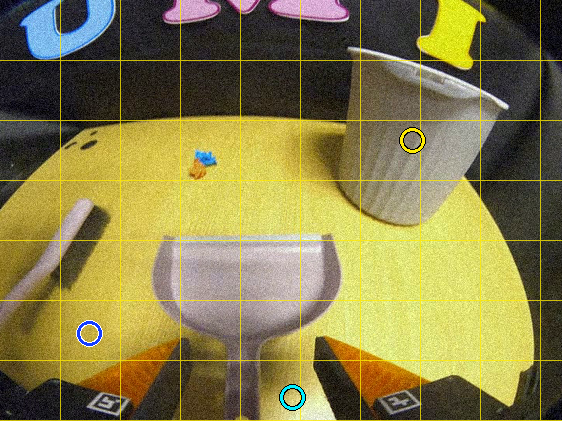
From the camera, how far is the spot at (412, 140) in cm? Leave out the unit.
23.7

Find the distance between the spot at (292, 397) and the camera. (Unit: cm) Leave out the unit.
17.6

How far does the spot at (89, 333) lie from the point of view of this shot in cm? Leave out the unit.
19.7

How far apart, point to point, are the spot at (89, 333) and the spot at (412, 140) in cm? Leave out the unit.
45.1

